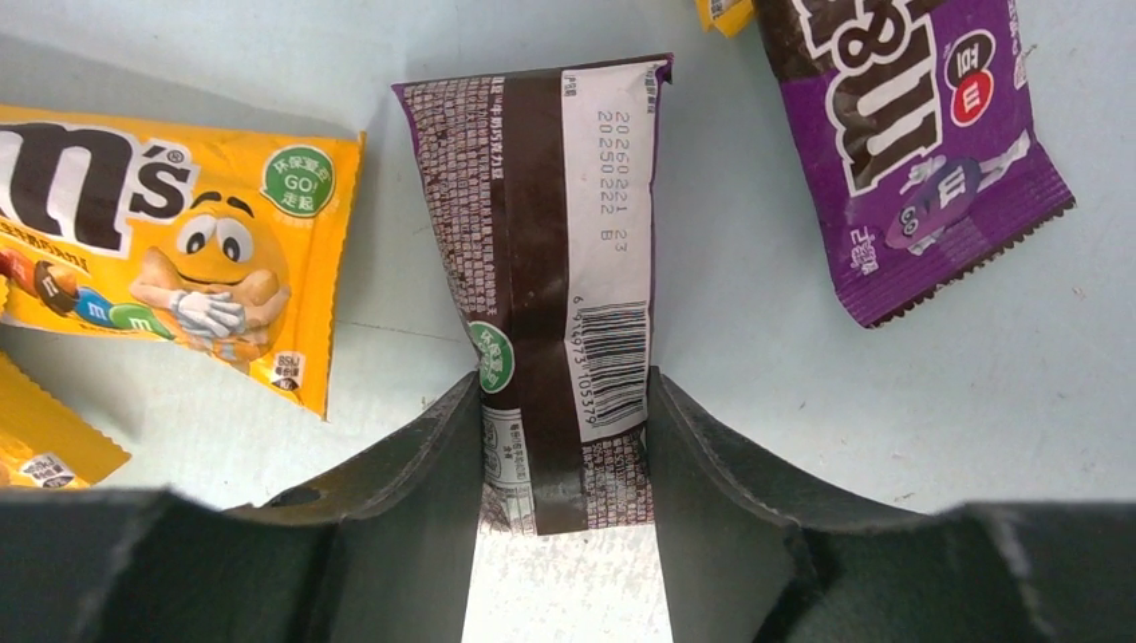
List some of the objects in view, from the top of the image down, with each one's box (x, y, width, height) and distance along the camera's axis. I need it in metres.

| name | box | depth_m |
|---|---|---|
| purple candy packet | [758, 0, 316, 327] | 0.130 |
| yellow candy packet | [0, 106, 364, 311] | 0.124 |
| yellow candy packet | [0, 354, 130, 135] | 0.133 |

